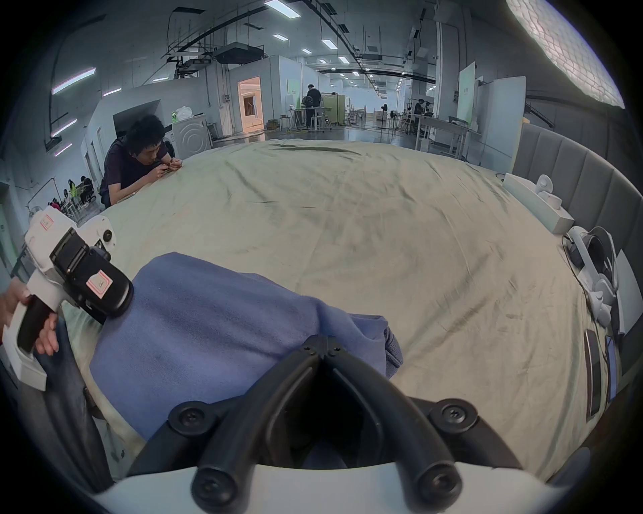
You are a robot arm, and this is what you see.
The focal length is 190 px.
Prompt: Give me the range from the camera to the spot at pixel <354, 364>.
Response: 2.9 in

Prompt: Give me the range from the camera to the spot at pixel <206, 278>.
Response: 5.5 in

Prompt: Give me the range from the camera to the spot at pixel <216, 132>.
Response: 213.3 in

Prompt: Give me the range from the camera to the spot at pixel <348, 375>.
Response: 2.7 in

Prompt: Give me the range from the camera to the spot at pixel <226, 345>.
Response: 4.3 in

Prompt: Give me the range from the camera to the spot at pixel <328, 321>.
Response: 4.9 in

